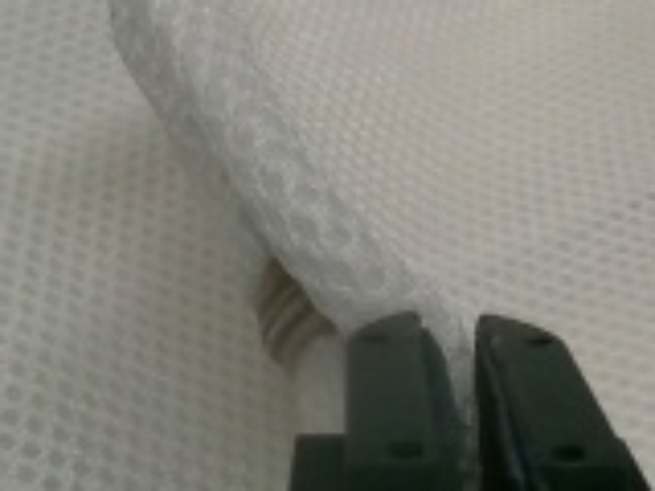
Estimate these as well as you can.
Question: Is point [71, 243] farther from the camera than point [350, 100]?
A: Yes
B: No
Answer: B

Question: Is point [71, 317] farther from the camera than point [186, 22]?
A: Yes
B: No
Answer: A

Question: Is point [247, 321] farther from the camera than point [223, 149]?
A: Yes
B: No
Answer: A

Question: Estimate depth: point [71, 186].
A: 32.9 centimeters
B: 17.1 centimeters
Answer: B

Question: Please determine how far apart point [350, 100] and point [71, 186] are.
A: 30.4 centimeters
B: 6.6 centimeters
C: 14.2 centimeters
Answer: B

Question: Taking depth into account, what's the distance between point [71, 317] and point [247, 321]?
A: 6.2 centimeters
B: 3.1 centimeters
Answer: B

